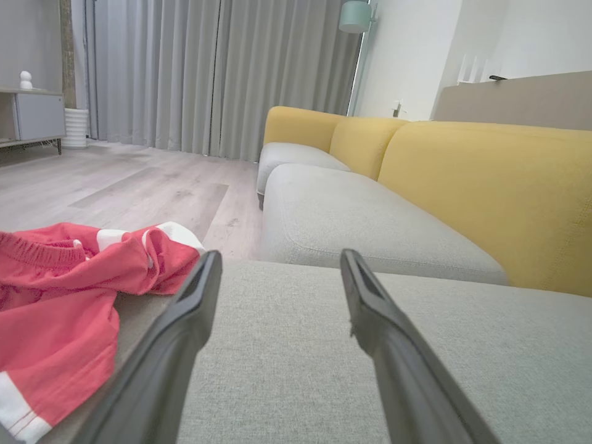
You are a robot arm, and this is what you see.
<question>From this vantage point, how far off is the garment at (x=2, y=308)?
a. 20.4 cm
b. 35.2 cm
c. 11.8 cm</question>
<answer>a</answer>
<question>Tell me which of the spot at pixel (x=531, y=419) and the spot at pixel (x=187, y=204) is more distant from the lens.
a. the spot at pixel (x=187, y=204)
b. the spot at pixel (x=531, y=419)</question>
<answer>a</answer>
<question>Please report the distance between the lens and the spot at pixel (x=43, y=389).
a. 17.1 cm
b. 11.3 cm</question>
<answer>a</answer>
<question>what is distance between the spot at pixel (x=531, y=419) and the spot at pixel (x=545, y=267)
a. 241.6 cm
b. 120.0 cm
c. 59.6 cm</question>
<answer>c</answer>
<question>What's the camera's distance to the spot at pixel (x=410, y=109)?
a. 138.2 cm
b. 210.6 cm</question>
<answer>b</answer>
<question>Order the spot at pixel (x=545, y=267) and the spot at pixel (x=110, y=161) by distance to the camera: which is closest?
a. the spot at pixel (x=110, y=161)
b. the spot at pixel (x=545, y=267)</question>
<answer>b</answer>
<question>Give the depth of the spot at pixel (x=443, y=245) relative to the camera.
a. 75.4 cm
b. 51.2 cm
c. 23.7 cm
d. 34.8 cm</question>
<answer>a</answer>
